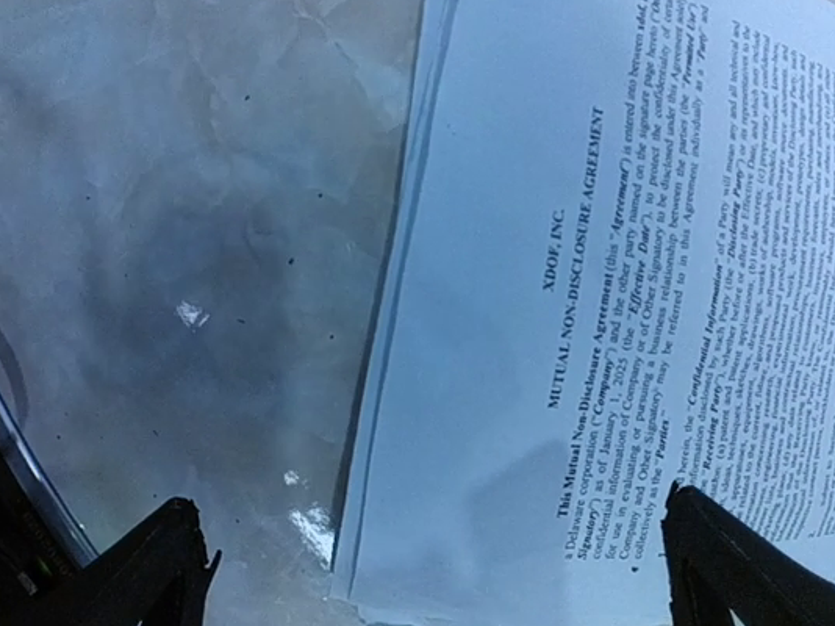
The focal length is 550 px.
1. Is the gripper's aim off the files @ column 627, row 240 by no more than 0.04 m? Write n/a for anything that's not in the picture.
no
